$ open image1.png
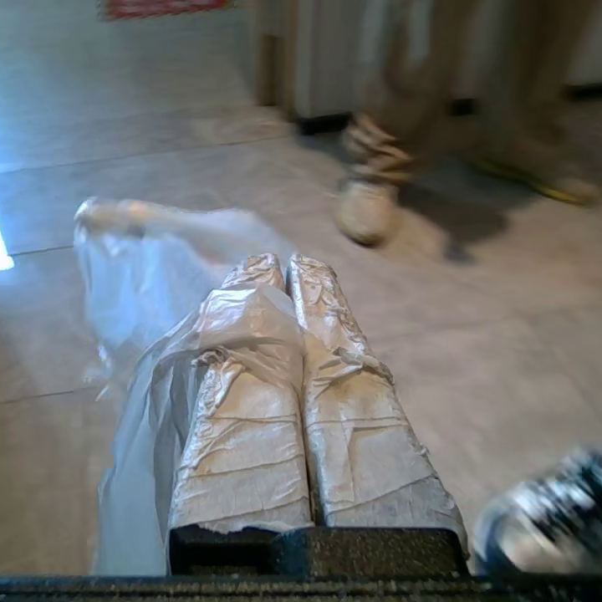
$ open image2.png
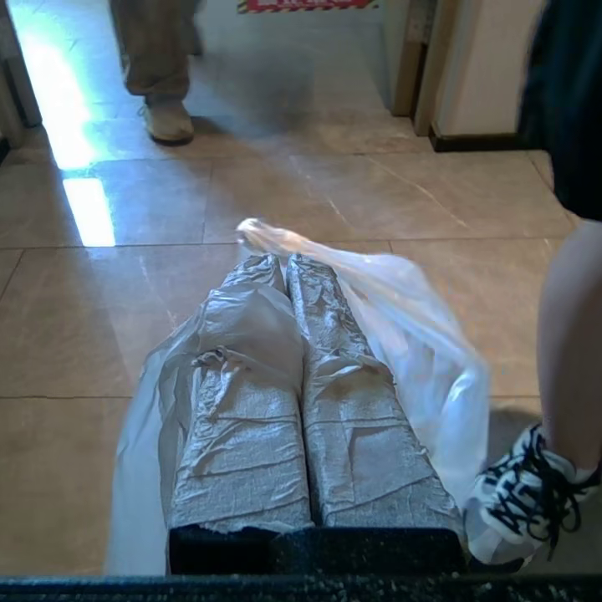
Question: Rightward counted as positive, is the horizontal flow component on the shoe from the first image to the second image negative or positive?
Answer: Negative.

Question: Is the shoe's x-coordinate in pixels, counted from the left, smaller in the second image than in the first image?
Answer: Yes.

